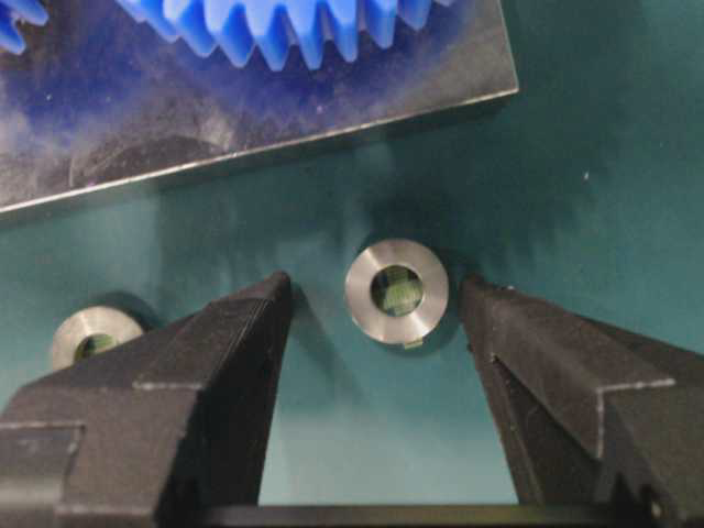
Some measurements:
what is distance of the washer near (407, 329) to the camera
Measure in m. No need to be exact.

I'd estimate 0.17 m.

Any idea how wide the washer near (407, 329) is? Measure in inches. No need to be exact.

It's about 1 in across.

